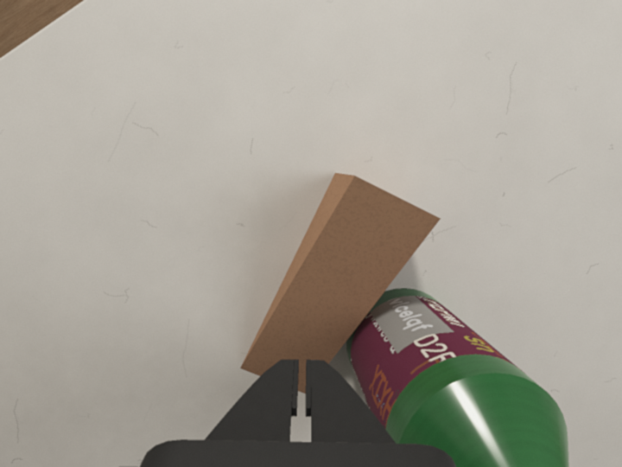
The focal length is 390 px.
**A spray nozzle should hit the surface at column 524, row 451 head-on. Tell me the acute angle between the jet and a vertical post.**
53°.

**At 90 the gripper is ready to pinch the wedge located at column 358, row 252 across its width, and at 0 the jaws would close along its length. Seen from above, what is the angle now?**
66°.

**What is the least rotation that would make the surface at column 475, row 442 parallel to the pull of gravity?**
37°.

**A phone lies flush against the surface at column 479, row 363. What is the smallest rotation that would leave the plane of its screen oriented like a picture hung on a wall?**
0°.

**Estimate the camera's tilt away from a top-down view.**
11°.

